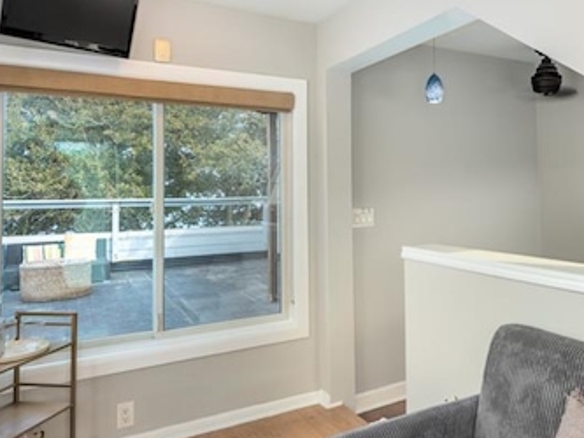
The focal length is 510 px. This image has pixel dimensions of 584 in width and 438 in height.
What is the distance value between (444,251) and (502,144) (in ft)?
6.25

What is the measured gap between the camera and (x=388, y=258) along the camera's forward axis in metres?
3.54

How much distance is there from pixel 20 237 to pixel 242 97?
52.6 inches

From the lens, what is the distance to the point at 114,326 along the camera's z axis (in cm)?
315

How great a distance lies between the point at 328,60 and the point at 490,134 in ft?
4.86

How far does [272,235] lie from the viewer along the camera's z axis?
3437 millimetres

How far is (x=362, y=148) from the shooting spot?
344 centimetres

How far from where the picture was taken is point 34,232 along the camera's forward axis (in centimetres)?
293

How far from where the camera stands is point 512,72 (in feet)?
12.6

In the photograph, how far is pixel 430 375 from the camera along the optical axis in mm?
2431

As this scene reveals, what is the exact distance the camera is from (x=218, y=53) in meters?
3.11

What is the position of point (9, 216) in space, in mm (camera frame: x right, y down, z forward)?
(-1348, -31, 2888)

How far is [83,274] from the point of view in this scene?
3.04 meters

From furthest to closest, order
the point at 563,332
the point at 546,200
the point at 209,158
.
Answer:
the point at 546,200, the point at 209,158, the point at 563,332

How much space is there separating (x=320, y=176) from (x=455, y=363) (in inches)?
58.8

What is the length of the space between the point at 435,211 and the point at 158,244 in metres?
1.85

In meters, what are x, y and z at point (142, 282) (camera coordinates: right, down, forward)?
(-0.80, 0.35, 3.18)

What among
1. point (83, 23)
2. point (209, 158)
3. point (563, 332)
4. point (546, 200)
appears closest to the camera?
point (563, 332)

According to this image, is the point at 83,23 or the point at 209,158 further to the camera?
the point at 209,158

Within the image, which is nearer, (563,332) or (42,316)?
(563,332)

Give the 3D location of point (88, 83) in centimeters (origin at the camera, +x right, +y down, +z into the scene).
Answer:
(-101, -71, 286)

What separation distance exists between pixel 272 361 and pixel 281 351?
8cm

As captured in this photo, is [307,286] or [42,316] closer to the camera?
[42,316]
